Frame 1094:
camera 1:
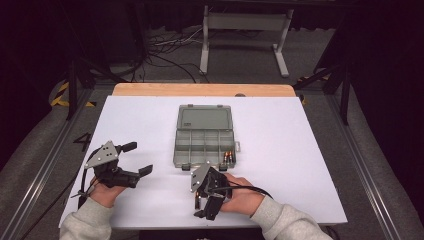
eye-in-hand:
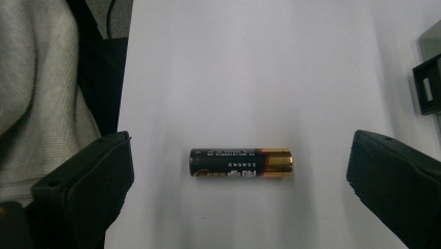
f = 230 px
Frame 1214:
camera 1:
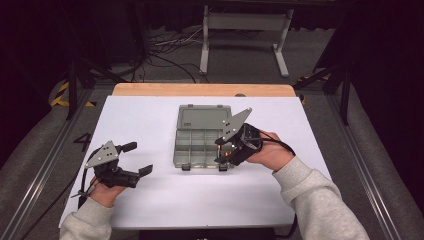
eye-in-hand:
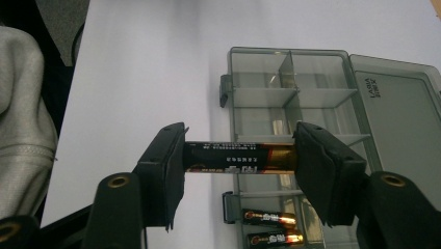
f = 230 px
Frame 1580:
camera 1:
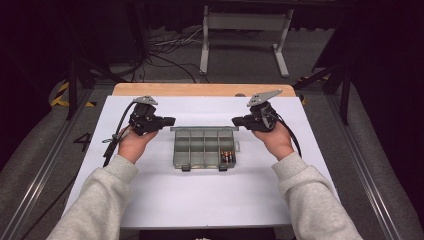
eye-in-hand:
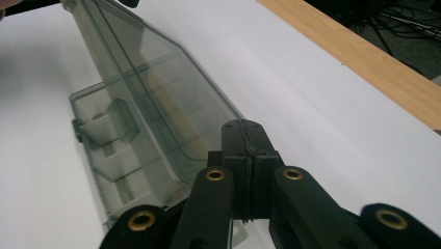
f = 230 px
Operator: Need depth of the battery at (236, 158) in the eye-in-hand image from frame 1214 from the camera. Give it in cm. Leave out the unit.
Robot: 8.6
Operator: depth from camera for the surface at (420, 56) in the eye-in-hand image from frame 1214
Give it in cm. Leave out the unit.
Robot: 30.7
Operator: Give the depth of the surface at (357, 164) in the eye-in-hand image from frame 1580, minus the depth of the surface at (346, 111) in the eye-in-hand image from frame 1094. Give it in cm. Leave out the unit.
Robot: 10.8
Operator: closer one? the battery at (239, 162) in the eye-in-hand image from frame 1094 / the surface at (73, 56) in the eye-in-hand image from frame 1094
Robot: battery at (239, 162) in the eye-in-hand image from frame 1094
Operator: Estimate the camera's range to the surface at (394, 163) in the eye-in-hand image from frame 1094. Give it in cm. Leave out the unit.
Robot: 6.7
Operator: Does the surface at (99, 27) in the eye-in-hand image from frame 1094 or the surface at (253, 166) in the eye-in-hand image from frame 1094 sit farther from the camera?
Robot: surface at (99, 27) in the eye-in-hand image from frame 1094
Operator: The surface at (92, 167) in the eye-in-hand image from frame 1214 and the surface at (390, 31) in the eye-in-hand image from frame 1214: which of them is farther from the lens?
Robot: surface at (390, 31) in the eye-in-hand image from frame 1214
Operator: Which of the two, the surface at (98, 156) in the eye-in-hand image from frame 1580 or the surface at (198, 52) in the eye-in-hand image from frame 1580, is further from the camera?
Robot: surface at (198, 52) in the eye-in-hand image from frame 1580
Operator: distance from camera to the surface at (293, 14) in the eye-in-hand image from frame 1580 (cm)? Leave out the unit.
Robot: 40.9
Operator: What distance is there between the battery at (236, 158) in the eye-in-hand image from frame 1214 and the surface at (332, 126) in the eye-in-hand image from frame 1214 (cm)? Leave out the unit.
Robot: 20.8
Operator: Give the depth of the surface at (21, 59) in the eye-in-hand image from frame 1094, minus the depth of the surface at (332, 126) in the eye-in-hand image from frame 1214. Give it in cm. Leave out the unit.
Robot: -9.4
